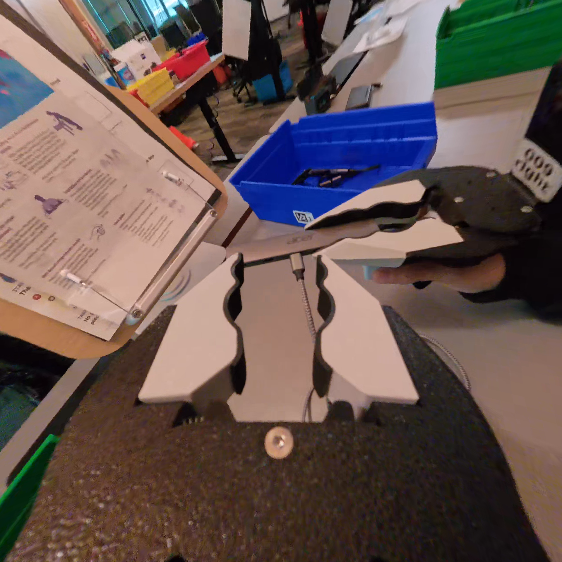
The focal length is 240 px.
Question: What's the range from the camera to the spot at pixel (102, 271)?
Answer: The spot at pixel (102, 271) lies at roughly 30.1 centimetres from the camera.

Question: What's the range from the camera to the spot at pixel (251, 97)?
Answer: The spot at pixel (251, 97) lies at roughly 337.5 centimetres from the camera.

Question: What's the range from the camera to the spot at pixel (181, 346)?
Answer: The spot at pixel (181, 346) lies at roughly 7.7 centimetres from the camera.

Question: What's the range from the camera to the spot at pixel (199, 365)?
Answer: The spot at pixel (199, 365) lies at roughly 7.0 centimetres from the camera.

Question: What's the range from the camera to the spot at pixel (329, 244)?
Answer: The spot at pixel (329, 244) lies at roughly 17.9 centimetres from the camera.

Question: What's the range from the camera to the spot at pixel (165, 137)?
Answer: The spot at pixel (165, 137) lies at roughly 37.4 centimetres from the camera.

